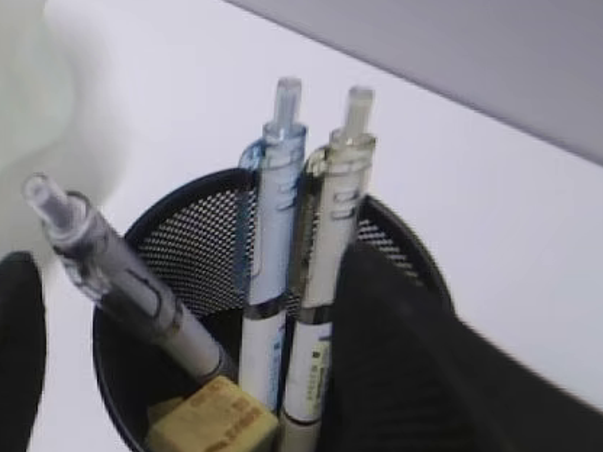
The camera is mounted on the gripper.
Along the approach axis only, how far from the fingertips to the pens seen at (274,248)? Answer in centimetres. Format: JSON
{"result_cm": 3.3}
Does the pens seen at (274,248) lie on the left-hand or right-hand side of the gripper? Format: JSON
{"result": "right"}
